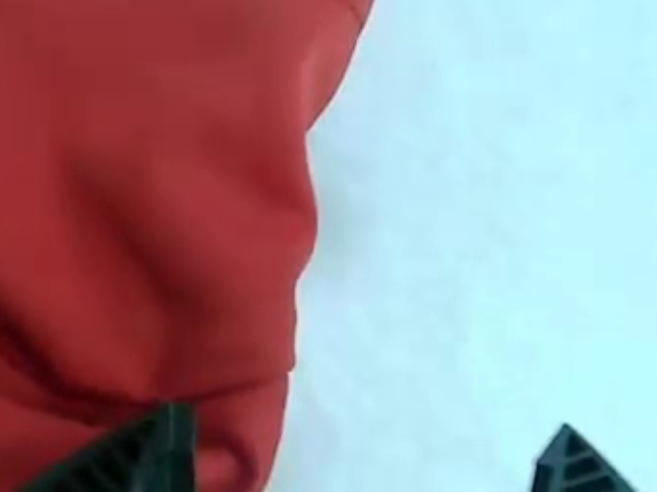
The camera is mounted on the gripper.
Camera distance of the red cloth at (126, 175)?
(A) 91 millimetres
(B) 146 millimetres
(B)

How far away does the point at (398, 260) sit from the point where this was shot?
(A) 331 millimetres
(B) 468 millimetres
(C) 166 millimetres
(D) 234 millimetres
(C)

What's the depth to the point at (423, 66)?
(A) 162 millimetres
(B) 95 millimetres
(A)

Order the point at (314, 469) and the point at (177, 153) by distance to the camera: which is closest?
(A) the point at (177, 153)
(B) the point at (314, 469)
(A)

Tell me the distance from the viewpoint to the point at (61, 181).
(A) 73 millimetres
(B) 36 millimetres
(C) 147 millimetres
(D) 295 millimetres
(C)

